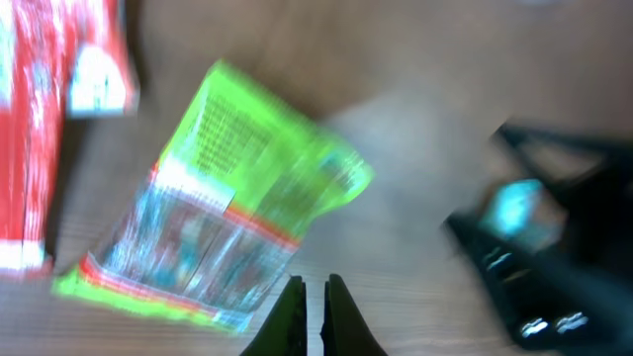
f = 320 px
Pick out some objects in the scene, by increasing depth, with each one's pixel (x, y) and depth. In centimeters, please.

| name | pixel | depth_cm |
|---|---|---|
| red snack bag | [38, 41] | 13.6 |
| red snack bag | [104, 81] | 15.4 |
| green snack bag | [238, 185] | 21.8 |

